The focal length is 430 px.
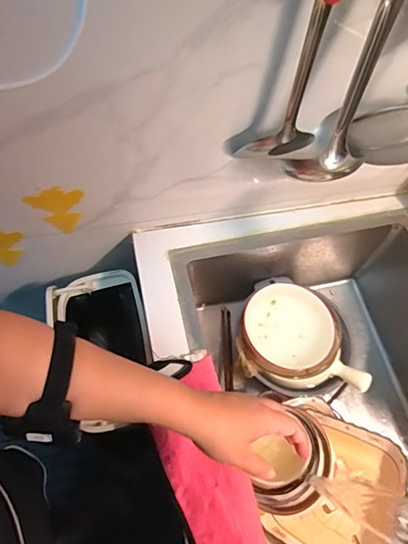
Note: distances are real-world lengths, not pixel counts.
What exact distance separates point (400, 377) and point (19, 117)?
77.9cm

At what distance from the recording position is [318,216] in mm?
739

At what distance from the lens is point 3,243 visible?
2.082 feet

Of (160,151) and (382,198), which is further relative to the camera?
(382,198)

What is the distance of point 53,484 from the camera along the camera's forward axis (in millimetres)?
1143

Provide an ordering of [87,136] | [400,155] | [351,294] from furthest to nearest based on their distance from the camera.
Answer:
[351,294] > [400,155] > [87,136]

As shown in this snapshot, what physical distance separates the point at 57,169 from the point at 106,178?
64 millimetres

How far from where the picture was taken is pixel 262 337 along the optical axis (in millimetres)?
778

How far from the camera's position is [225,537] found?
52.6cm

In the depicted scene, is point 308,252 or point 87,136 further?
point 308,252

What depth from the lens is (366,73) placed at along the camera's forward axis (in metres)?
0.41

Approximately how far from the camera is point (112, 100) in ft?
1.38

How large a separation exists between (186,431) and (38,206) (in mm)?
354

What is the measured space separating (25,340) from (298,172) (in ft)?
1.20

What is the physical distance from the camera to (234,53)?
40.4 centimetres

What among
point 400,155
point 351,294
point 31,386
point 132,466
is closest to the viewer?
point 31,386

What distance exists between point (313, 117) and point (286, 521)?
1.916 feet

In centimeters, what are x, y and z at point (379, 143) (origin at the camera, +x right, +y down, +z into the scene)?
(22.3, -16.9, 56.6)

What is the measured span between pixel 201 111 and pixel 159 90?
0.198ft

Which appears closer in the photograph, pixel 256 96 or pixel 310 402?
pixel 256 96

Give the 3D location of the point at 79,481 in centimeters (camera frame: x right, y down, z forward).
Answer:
(-34.2, 55.7, 117.2)

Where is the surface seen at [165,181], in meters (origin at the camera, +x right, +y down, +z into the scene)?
(-0.055, -0.126, 0.575)

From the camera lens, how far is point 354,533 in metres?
0.67
